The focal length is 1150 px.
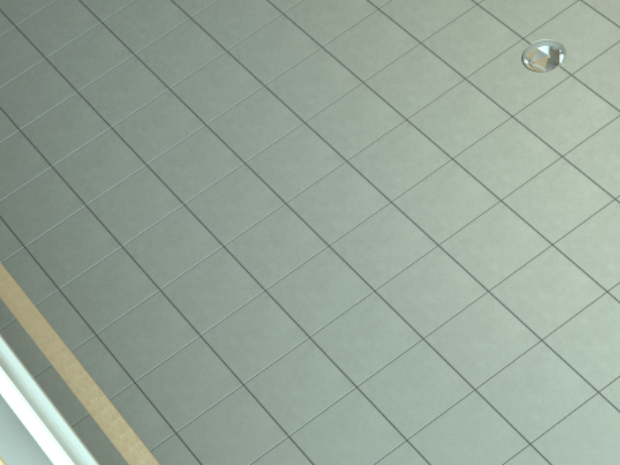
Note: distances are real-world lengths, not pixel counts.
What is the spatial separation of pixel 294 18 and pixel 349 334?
1.86 meters

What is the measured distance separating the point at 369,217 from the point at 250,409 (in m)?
1.00

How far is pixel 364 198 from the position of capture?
5032 mm

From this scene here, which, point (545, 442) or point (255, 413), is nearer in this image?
point (545, 442)

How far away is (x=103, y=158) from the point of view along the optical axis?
5563 mm

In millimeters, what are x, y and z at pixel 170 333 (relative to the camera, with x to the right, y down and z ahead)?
(-566, 404, 4798)

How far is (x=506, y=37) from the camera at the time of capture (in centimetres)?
546

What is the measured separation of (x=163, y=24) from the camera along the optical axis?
6066mm

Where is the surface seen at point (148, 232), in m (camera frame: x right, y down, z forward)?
(-0.68, 0.02, 5.20)

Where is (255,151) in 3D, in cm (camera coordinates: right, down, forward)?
(-23, -32, 536)

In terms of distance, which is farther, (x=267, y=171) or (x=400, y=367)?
(x=267, y=171)

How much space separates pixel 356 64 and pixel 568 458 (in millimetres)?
2280

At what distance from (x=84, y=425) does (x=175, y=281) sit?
0.74m

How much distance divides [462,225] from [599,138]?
68cm

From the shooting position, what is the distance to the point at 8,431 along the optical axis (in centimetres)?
279

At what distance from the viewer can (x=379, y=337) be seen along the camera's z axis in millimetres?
4537

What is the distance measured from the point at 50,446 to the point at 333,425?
9.10 feet

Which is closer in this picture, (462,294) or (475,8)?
(462,294)

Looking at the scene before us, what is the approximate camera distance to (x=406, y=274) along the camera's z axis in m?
4.71

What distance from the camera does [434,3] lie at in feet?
18.8

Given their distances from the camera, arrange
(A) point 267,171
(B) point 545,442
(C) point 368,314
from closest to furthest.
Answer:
(B) point 545,442
(C) point 368,314
(A) point 267,171

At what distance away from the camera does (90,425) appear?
15.0ft

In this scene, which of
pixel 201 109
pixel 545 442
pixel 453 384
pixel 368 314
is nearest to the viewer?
pixel 545 442
